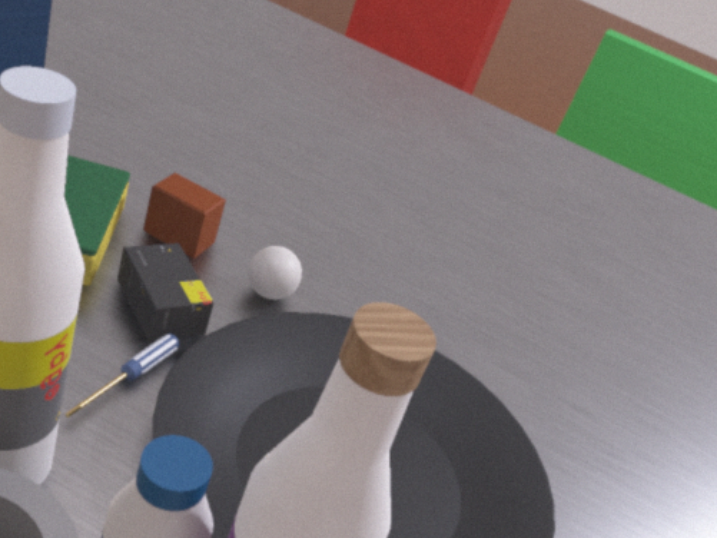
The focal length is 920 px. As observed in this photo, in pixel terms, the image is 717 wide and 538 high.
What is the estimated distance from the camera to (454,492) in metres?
0.58

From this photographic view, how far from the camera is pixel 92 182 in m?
0.68

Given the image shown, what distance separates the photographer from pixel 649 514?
632 millimetres

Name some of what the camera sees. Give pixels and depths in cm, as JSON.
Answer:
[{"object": "block", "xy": [183, 213], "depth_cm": 68.5}, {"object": "ball", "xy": [275, 272], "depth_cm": 66.6}, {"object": "bottle", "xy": [13, 289], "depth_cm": 40.2}]

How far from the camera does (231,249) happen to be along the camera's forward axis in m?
0.73

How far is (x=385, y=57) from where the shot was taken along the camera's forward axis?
1.15 meters

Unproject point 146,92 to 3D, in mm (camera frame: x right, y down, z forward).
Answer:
(-205, -171, 890)

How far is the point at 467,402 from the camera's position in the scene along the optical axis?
2.096ft

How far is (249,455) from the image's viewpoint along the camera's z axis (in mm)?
556

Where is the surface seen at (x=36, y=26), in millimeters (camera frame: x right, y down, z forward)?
(-168, -126, 480)

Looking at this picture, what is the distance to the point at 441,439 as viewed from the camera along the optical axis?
0.62 m

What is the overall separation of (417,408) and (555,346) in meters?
0.18
